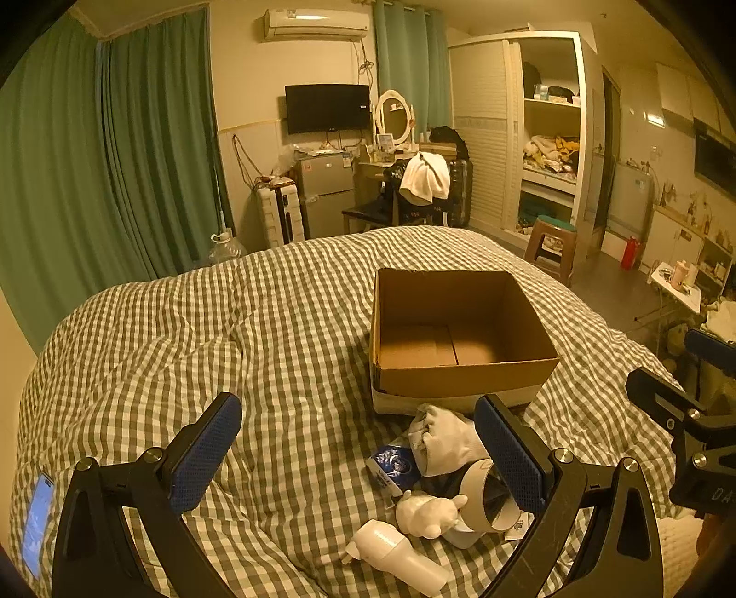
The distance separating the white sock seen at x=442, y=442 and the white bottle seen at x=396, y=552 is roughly 4.5in.
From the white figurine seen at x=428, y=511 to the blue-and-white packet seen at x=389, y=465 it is 2.6in.
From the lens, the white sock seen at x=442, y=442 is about 9.3in away.
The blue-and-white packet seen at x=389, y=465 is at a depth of 10.1in.
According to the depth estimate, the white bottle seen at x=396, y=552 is 7.1in from the camera.
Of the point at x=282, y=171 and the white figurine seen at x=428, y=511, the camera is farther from the point at x=282, y=171.
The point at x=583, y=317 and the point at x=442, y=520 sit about 19.5in from each other.
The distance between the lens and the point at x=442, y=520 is 7.7in.
